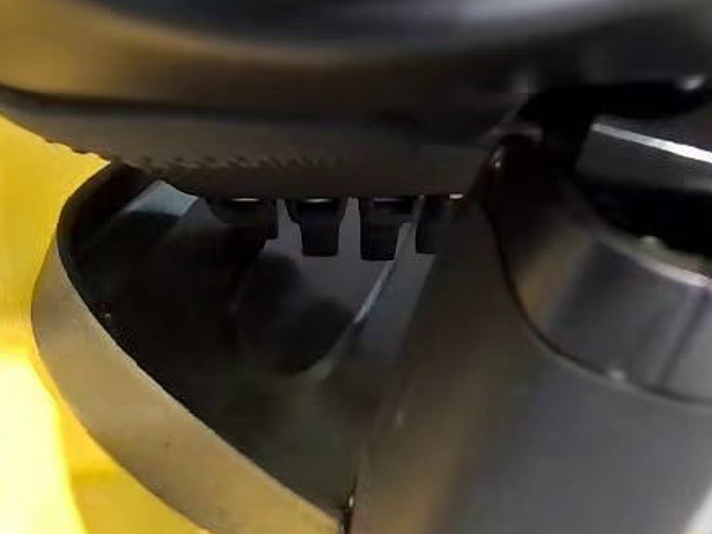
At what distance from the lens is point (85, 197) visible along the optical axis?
0.115 metres

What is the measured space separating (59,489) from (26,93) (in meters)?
0.102

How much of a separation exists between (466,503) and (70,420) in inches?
4.26

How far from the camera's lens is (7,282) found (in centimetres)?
12.8

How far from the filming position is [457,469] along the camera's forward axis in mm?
65

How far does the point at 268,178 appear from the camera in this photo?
84mm

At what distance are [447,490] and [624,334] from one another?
32mm

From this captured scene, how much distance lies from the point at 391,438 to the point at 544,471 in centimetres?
2.3

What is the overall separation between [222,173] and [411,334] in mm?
42

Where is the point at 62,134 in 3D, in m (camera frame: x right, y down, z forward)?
(-0.040, -0.018, 0.065)

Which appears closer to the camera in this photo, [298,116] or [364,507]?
[298,116]

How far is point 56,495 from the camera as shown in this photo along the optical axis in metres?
0.121

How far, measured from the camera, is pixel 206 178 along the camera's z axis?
0.282ft

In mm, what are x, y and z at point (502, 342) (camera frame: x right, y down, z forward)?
(17, 9, 57)

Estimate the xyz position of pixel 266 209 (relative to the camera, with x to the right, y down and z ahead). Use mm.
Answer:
(-21, -14, 117)

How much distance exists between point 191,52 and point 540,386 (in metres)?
0.051

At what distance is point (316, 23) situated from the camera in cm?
4.7

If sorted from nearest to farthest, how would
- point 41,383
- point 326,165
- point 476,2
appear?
point 476,2 < point 326,165 < point 41,383

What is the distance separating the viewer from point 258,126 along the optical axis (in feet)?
0.203

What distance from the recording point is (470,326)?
6.1 centimetres

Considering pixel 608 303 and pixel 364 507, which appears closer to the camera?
pixel 608 303

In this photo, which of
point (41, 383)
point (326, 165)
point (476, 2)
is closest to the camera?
point (476, 2)

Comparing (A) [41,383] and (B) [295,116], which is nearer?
(B) [295,116]
